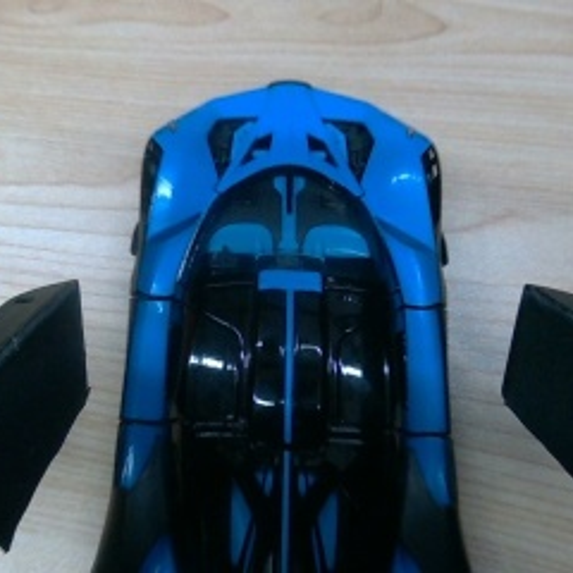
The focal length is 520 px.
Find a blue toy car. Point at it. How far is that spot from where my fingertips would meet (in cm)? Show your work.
Where the fingertips would meet: pixel (283, 316), depth ≈ 11.2 cm
Blue toy car: pixel (282, 471), depth ≈ 7.9 cm
Ahead = object depth - fingertip depth = 7.9 - 11.2 = -3.3 cm
Right of the fingertips ≈ -0.3 cm
Down from the fingertips ≈ 2.2 cm
Total distance = √(ahead² + right² + down²) = √((-3.3)² + (-0.3)² + 2.2²) = 4.0 cm
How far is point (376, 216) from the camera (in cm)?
9.1
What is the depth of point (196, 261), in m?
0.091
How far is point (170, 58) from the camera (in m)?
0.156
